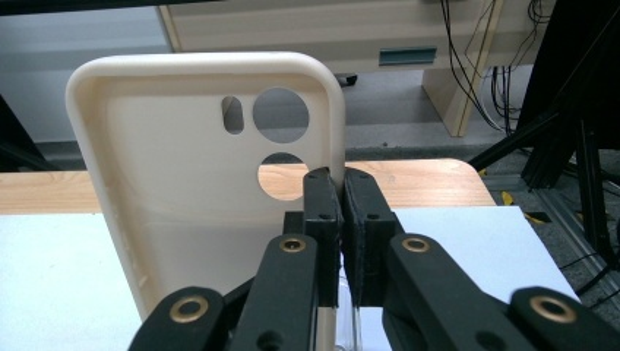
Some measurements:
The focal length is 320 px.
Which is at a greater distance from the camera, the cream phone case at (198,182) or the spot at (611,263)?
spot at (611,263)
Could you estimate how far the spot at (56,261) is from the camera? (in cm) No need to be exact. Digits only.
27
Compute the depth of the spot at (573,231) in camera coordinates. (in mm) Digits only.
997
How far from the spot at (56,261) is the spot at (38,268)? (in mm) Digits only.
13
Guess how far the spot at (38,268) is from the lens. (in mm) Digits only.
267
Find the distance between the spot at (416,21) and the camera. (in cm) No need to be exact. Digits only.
113
